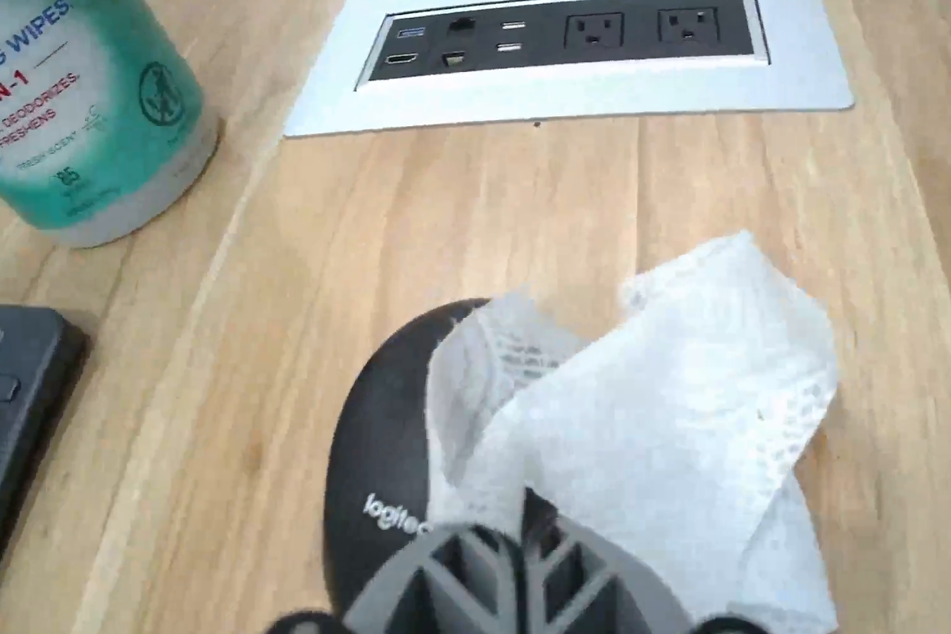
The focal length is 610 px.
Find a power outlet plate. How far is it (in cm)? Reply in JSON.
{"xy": [767, 52], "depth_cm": 25.2}
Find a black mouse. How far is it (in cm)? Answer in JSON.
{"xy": [375, 495], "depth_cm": 14.1}
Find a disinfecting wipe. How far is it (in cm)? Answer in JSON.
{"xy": [106, 104], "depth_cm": 22.2}
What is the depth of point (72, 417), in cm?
21.8
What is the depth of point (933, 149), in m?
0.211
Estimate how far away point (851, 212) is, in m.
0.203
